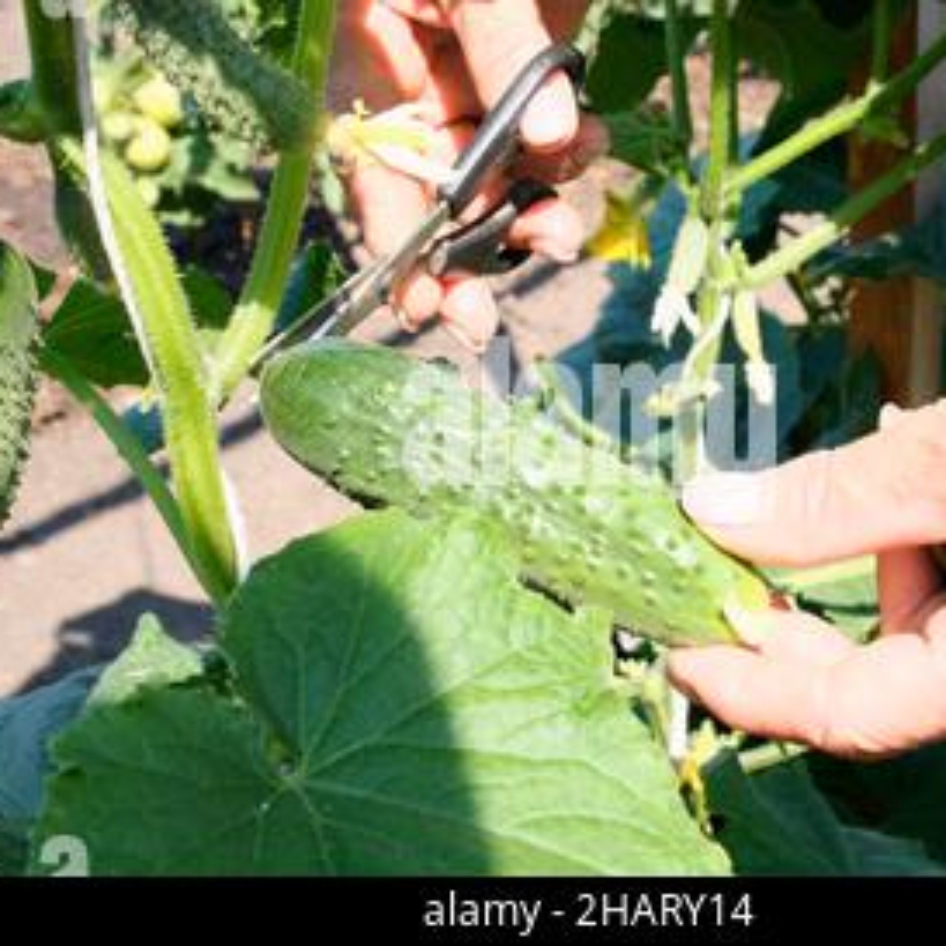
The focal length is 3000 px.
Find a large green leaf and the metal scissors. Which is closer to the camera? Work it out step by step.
Large green leaf: pixel (382, 729), depth ≈ 61.4 cm
Metal scissors: pixel (445, 213), depth ≈ 74.4 cm
Compare the depths: 61.4 < 74.4
Closer: large green leaf
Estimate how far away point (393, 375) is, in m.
0.701
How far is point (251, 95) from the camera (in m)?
0.611
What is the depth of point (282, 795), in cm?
60.8
